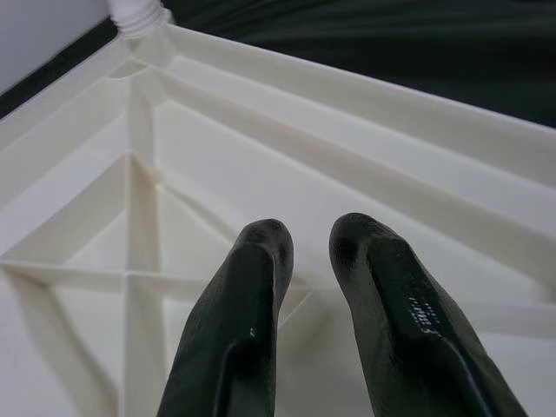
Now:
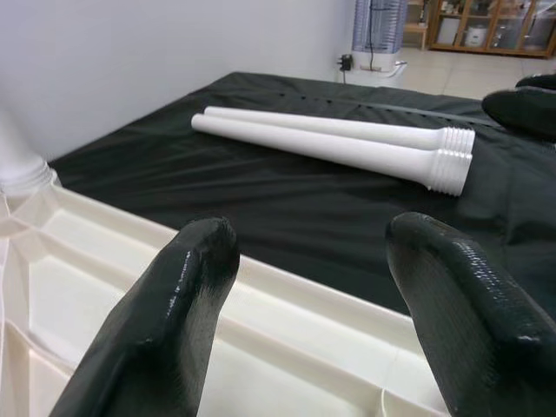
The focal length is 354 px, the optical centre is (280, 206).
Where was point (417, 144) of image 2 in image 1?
out of view
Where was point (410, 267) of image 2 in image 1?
on the gripper
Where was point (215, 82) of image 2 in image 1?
out of view
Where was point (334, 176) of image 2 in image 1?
out of view
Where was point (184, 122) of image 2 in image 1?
out of view
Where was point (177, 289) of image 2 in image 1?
on the gripper
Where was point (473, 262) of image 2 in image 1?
on the gripper
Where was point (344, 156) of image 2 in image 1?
out of view
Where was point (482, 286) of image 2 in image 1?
on the gripper
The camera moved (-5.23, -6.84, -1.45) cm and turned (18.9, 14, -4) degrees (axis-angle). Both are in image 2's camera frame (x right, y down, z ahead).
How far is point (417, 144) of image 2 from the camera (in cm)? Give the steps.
Match in image 1: out of view, so can't triangulate
Depth ~ 41.9 cm
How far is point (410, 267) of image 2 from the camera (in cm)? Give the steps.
Match in image 1: it moves with the camera, so can't triangulate
Depth ~ 8.8 cm
